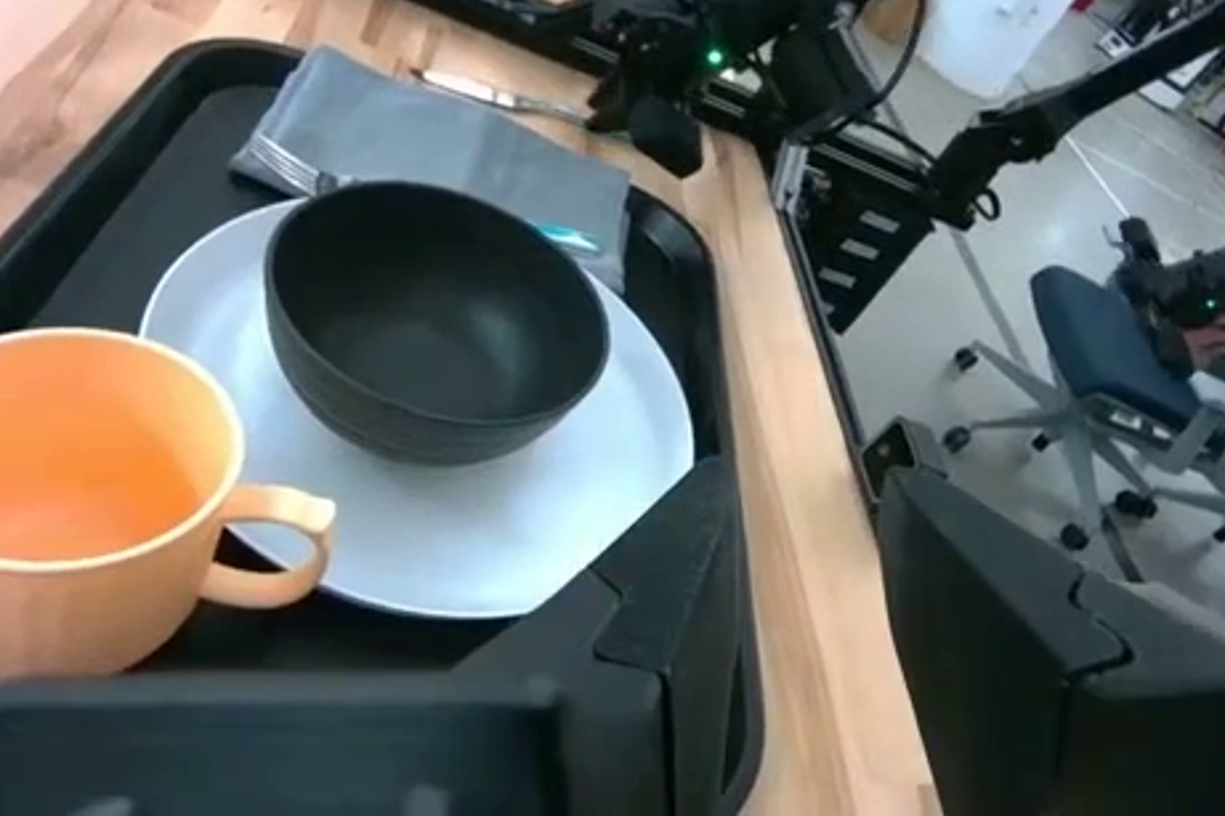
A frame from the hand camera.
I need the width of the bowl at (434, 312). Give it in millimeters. 148 millimeters
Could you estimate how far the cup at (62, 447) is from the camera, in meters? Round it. 0.30 meters
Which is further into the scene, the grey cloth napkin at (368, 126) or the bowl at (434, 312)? the grey cloth napkin
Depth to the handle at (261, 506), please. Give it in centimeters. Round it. 28 centimeters
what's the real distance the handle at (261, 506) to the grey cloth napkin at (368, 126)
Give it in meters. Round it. 0.33 meters
